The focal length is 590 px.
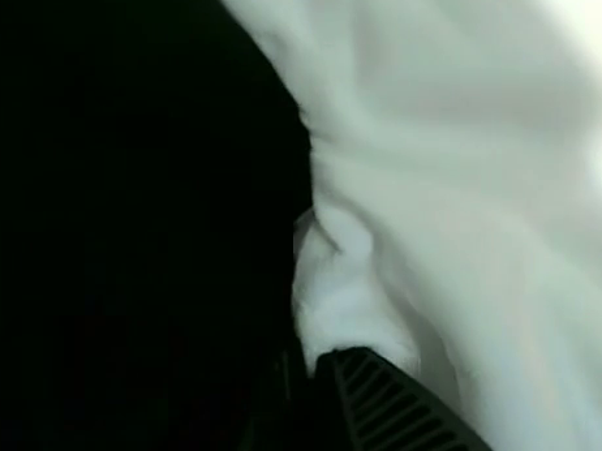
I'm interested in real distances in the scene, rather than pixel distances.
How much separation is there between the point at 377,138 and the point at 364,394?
55 mm

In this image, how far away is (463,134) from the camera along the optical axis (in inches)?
5.08

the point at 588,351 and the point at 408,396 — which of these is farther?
the point at 588,351

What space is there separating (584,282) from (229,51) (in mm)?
99

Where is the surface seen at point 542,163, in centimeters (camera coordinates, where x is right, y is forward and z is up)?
(5.5, 13.1, 1.4)

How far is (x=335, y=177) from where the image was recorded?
132 millimetres

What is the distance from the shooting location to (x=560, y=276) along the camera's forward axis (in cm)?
13.9

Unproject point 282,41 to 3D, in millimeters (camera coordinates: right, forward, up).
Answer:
(-4, 126, 38)

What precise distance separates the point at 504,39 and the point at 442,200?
36mm

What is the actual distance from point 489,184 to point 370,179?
2.8 cm

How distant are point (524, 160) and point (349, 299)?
51mm

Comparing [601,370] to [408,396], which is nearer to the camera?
[408,396]

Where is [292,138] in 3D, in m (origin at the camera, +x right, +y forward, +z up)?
(-0.002, 0.133, 0.019)

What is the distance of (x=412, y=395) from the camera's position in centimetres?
10.5

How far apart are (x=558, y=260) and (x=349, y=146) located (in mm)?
58

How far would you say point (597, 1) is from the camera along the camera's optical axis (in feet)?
0.387

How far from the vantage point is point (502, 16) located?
11.8 cm

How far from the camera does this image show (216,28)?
0.415ft

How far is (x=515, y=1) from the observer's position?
0.383 ft

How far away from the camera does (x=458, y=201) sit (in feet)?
0.438
